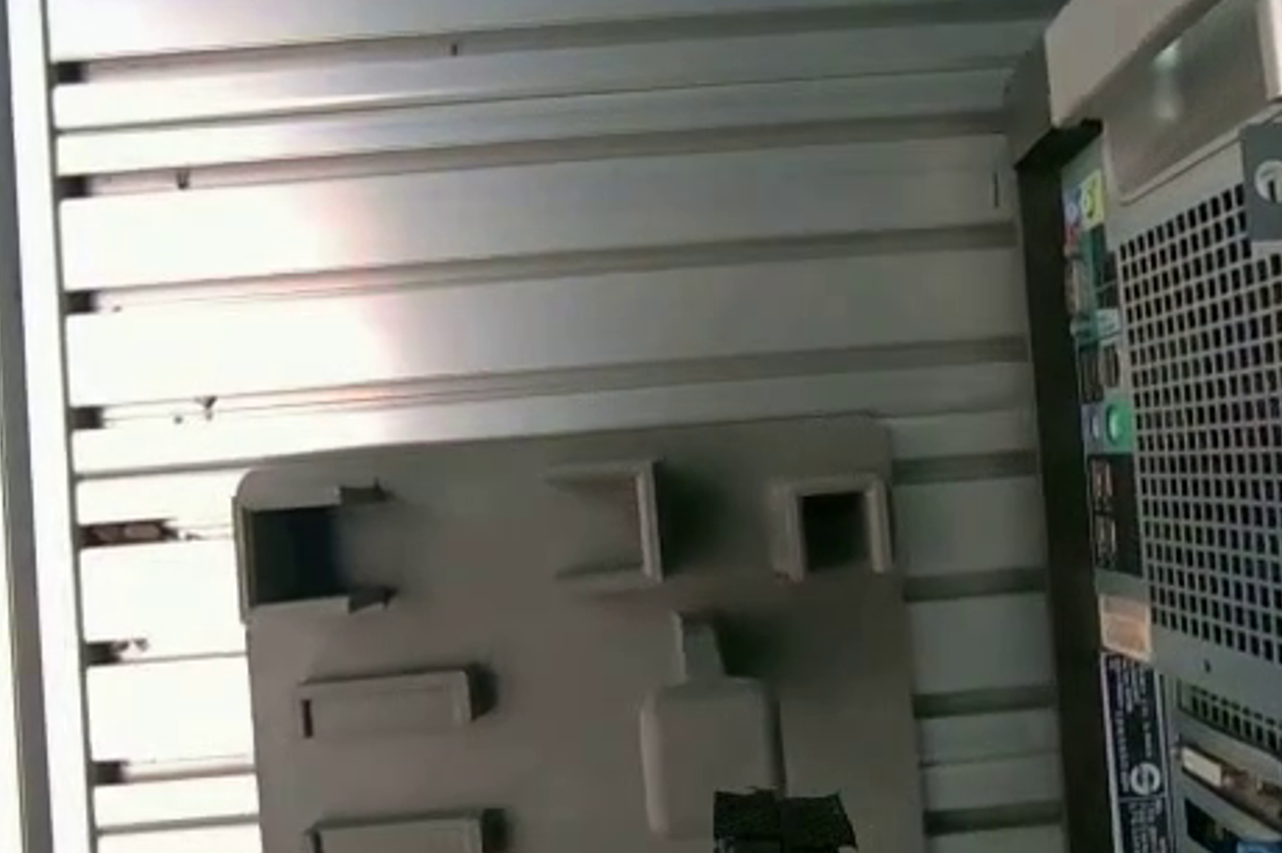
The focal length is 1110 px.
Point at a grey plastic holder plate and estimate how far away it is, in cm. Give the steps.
Pixel: (525, 645)
Edges: (256, 741), (909, 685)
Apparent size = √((909 − 256)² + (741 − 685)²) = 655 px
Real size ≈ 21.6 cm
Depth = focal length × real size ÷ apparent size = 1110 × 21.6 ÷ 655 = 36.6 cm
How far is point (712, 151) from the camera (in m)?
0.379
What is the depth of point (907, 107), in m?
0.381
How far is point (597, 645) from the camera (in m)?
0.364
